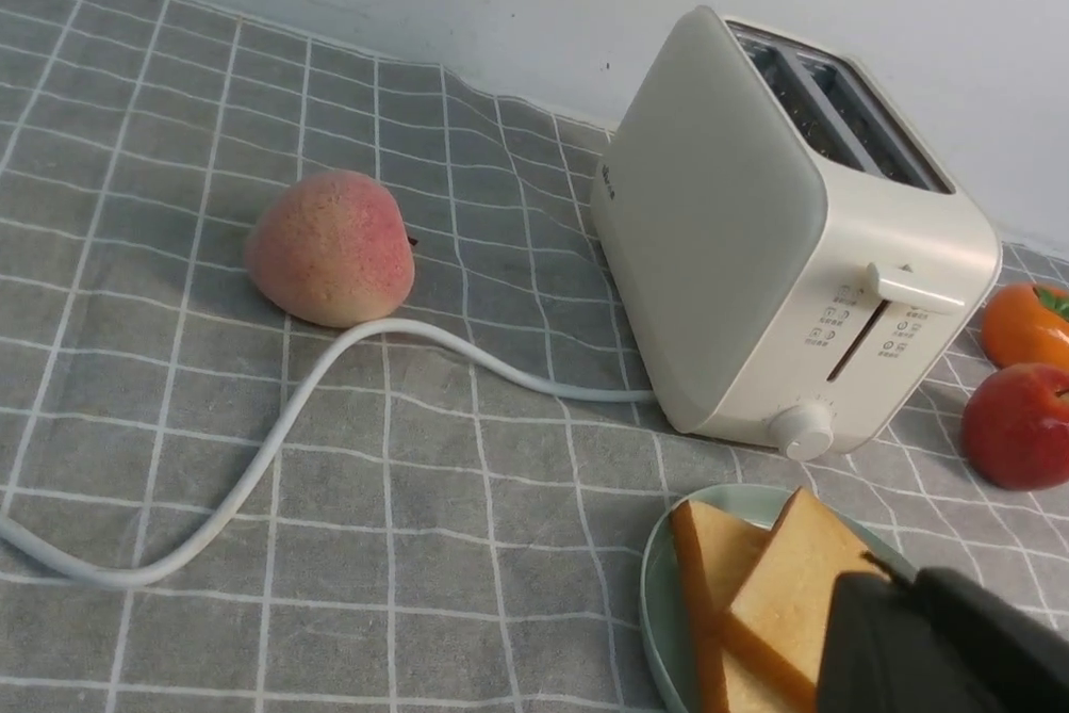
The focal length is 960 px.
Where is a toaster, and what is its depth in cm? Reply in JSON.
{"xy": [799, 238], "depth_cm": 42.4}
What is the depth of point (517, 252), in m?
0.578
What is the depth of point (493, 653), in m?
0.375
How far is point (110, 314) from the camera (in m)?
0.417
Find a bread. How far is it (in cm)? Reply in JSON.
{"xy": [774, 621], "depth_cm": 38.2}
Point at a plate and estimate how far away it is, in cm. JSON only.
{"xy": [751, 502], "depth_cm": 47.8}
